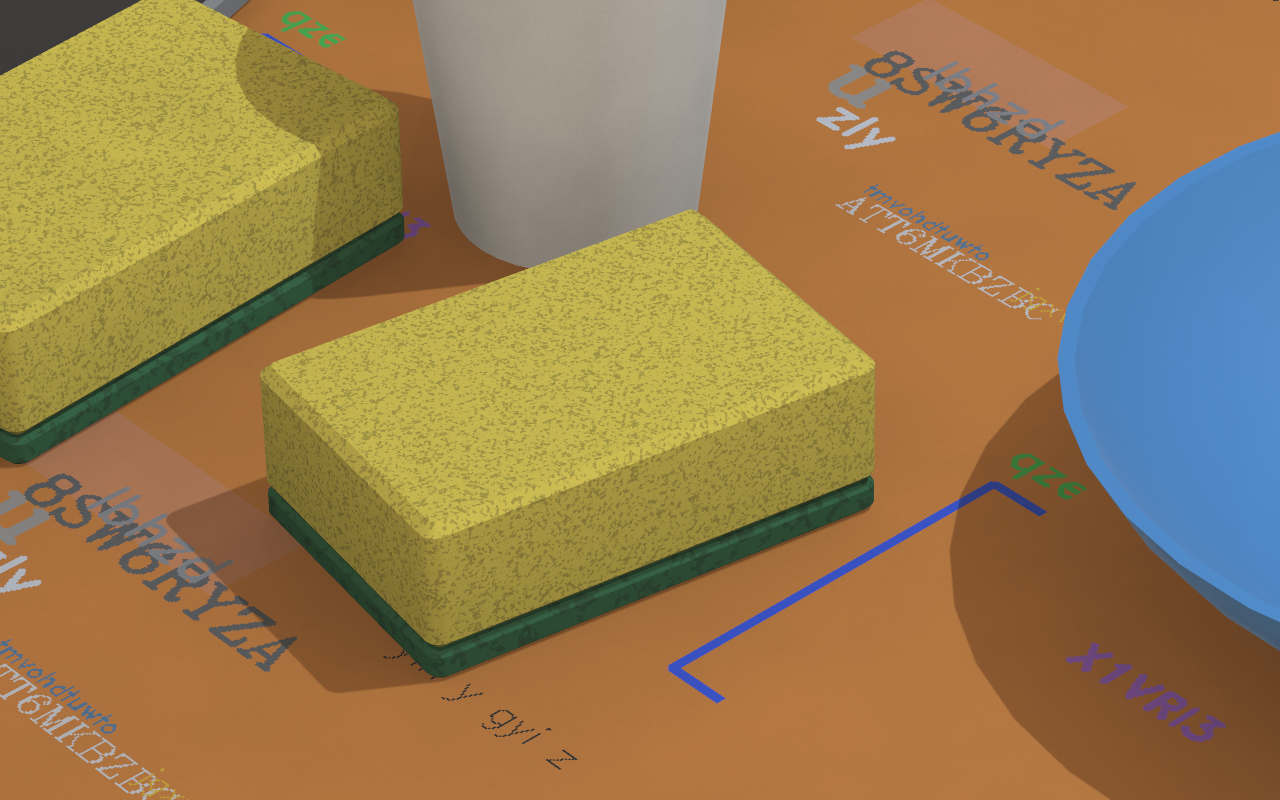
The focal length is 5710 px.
From the lens, the point at (622, 163) is about 1.077 meters away.
Straight-line distance, the point at (953, 703) to the sponge at pixel (567, 440): 0.081 meters.
The distance separating the point at (1118, 339) and the point at (561, 274) is roughly 0.102 meters.
The depth of the sponge at pixel (567, 440) is 0.993 meters.
Looking through the camera, the point at (743, 633) is about 1.002 meters away.
